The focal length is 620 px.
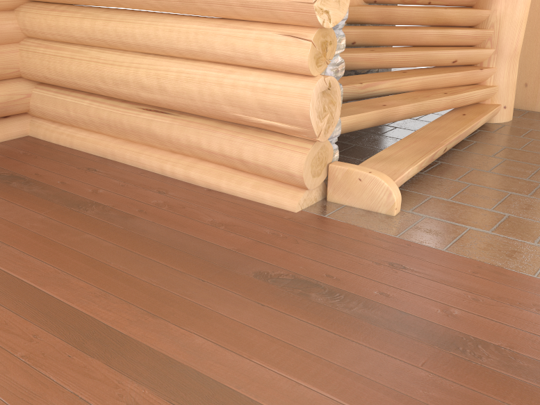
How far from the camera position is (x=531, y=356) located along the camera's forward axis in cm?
262

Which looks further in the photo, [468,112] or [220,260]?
[468,112]

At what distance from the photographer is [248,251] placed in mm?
3553

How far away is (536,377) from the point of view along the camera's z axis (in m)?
2.49

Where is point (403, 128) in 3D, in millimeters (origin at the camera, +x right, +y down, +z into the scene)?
(1339, -737, 6221)

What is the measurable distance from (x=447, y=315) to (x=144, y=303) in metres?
1.46

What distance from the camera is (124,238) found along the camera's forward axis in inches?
145

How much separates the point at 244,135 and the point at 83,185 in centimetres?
126

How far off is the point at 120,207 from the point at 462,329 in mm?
2385

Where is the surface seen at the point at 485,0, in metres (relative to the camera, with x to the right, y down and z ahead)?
(2.13, -2.00, 6.18)

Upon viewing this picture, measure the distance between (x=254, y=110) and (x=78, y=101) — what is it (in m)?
2.03

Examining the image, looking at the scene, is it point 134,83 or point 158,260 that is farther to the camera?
point 134,83

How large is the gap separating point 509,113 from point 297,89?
3.59 meters

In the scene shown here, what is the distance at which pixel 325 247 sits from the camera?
11.9 ft

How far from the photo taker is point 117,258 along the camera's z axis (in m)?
3.45

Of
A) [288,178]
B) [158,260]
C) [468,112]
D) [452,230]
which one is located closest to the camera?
[158,260]

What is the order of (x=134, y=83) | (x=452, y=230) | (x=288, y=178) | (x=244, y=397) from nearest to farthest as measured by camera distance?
(x=244, y=397)
(x=452, y=230)
(x=288, y=178)
(x=134, y=83)

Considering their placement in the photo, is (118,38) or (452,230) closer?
(452,230)

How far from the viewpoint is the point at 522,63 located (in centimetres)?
699

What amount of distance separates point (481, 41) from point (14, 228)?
4802 millimetres

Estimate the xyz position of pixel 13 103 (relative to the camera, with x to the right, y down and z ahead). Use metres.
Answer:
(-2.31, -0.89, 5.59)

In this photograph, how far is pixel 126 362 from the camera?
255 centimetres

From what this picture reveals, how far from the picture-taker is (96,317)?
287cm
